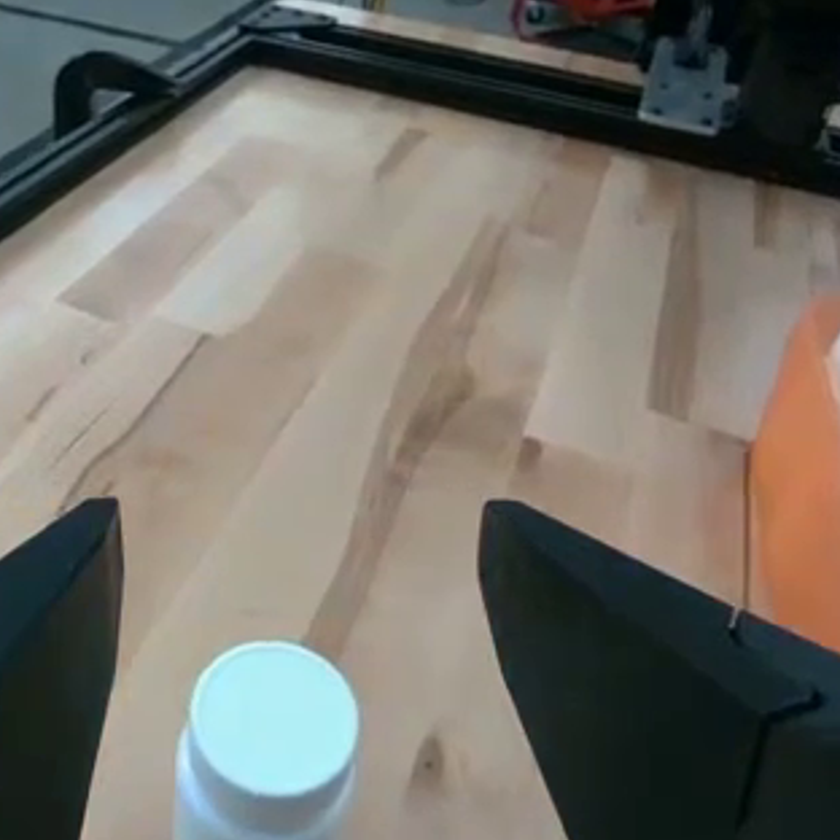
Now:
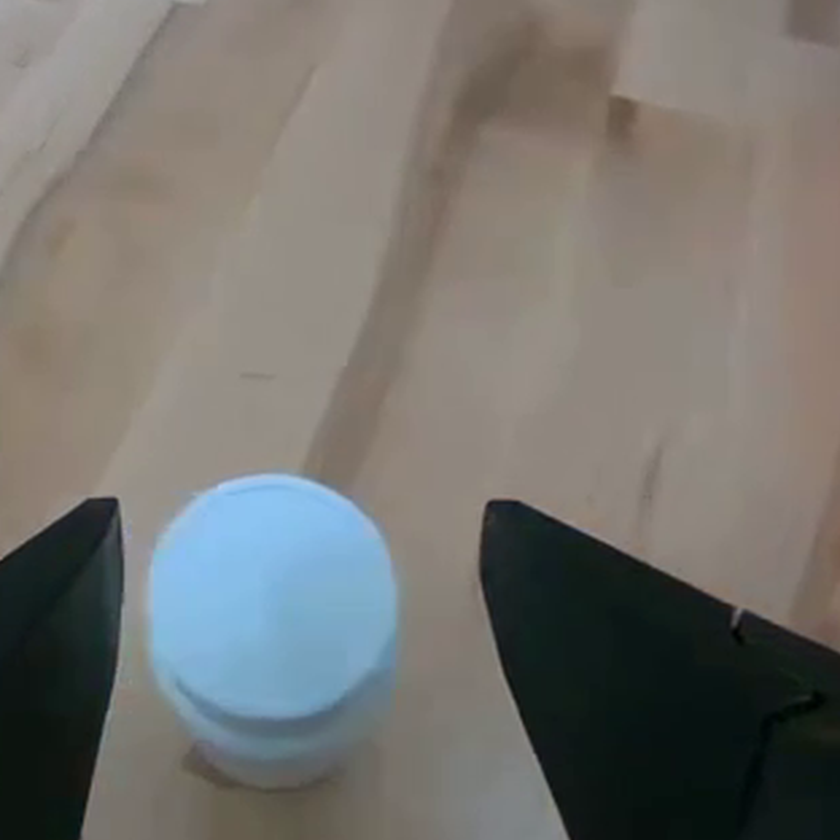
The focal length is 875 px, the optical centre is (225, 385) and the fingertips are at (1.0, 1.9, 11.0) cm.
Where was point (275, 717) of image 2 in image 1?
[272, 795]
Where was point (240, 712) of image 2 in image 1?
[242, 786]
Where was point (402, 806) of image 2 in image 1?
out of view
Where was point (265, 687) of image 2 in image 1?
[264, 769]
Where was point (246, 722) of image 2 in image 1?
[246, 805]
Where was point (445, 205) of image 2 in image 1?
[400, 499]
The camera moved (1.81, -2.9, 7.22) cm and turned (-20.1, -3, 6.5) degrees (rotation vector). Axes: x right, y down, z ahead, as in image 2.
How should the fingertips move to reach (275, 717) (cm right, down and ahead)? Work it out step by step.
Same point in image 1: (272, 795)
Lens distortion: small
Without the rotation = (272, 795) rotated by (20.1, 3, -6.5) degrees = (338, 454)
Shift in y = 454 − 717 = -263 px
Pixels from centre = 454 − 385 = 69 px
Depth = (focal length × move down − pixels from centre × move ahead) / shift = (875 × (-2.9) − 69 × 7.22) / (-263) = (-2537.5 − 498.18) / (-263) = -3035.68 / (-263) = 11.5 cm
Right of the camera = (x − centre x) × depth / focal length = (275 − 225) × 11.5 / 875 = 0.7 cm
Down from the camera = (y − centre y) × depth / focal length = (717 − 385) × 11.5 / 875 = 4.4 cm
From the fingertips = (right, down, depth) − fingertips = (0.7, 4.4, 11.5) − (1.0, 1.9, 11.0) = (-0.3, 2.5, 0.5) cm
If I closed now, would that point be between the fingertips? no
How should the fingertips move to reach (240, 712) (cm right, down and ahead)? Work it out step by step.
Same point in image 1: (242, 786)
Lens distortion: small
Without the rotation = (242, 786) rotated by (20.1, 3, -6.5) degrees = (310, 449)
Shift in y = 449 − 712 = -263 px
Pixels from centre = 449 − 385 = 64 px
Depth = (focal length × move down − pixels from centre × move ahead) / shift = (875 × (-2.9) − 64 × 7.22) / (-263) = (-2537.5 − 462.08) / (-263) = -2999.58 / (-263) = 11.4 cm
Right of the camera = (x − centre x) × depth / focal length = (240 − 225) × 11.4 / 875 = 0.2 cm
Down from the camera = (y − centre y) × depth / focal length = (712 − 385) × 11.4 / 875 = 4.3 cm
From the fingertips = (right, down, depth) − fingertips = (0.2, 4.3, 11.4) − (1.0, 1.9, 11.0) = (-0.8, 2.4, 0.4) cm
If I closed now, would that point be between the fingertips? no
